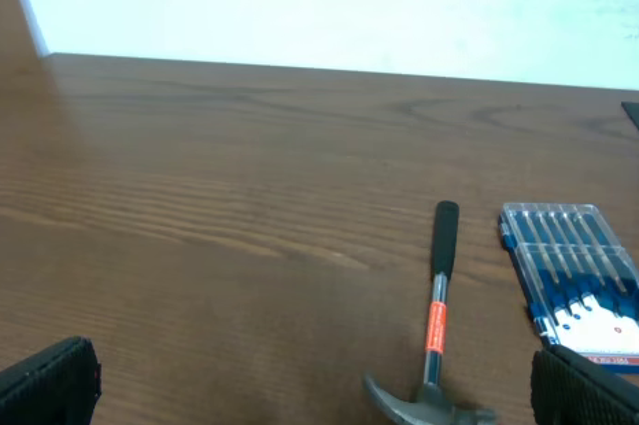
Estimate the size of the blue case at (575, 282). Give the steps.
Physical size ≈ 13.3 cm
Opposite edges: (522, 203), (637, 374)
Apparent size = √((637 - 522)² + (374 - 203)²) = 206 px
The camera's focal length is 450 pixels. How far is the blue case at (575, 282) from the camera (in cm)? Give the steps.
Distance = focal length · physical size / apparent size = 450 · 13.3 / 206 = 29.1 cm
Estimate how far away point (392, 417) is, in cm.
21.6
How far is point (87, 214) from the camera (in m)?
0.36
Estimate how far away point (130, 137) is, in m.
0.46
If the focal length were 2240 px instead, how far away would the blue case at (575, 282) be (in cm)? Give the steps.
Distance = focal length · physical size / apparent size = 2240 · 13.3 / 206 = 144.6 cm
